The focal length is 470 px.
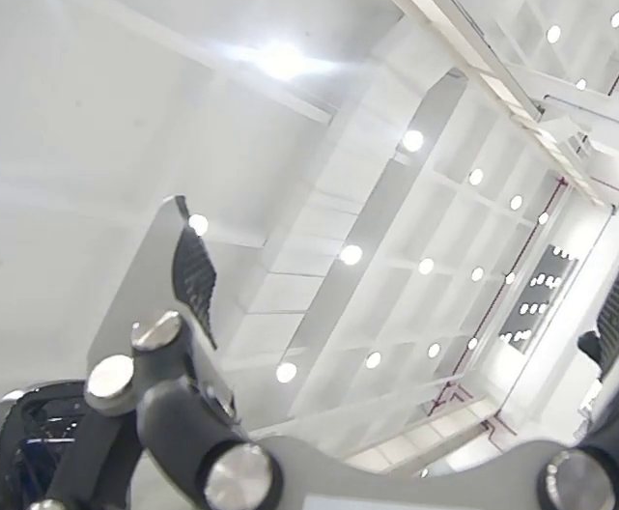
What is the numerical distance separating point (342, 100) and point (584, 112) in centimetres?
336.9

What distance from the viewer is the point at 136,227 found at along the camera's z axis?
136.82 inches

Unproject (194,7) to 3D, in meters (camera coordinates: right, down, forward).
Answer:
(-0.721, -1.537, 2.802)

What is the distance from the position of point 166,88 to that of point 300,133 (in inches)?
49.98

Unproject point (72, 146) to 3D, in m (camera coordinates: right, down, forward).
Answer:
(-1.400, -0.651, 2.920)

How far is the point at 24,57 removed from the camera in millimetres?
2495

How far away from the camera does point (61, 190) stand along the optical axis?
3031 mm

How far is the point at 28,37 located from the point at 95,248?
1.55m

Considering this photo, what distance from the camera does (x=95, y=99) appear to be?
9.261 ft

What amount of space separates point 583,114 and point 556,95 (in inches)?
16.34

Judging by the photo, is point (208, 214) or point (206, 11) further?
point (208, 214)

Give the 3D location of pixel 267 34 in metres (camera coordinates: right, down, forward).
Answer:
(-0.302, -1.576, 3.194)

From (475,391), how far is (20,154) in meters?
7.30

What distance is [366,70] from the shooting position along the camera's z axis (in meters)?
3.77

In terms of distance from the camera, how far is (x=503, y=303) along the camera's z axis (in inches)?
295.28

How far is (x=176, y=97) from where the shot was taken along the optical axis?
3109mm

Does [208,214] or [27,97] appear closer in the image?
[27,97]

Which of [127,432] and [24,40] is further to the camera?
[24,40]

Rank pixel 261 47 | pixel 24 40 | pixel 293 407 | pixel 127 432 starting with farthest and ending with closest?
pixel 293 407 → pixel 261 47 → pixel 24 40 → pixel 127 432

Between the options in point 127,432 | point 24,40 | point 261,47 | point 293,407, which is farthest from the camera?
point 293,407

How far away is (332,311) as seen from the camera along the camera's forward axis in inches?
221.55

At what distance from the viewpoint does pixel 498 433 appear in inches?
289.22

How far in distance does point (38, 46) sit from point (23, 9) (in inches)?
7.82
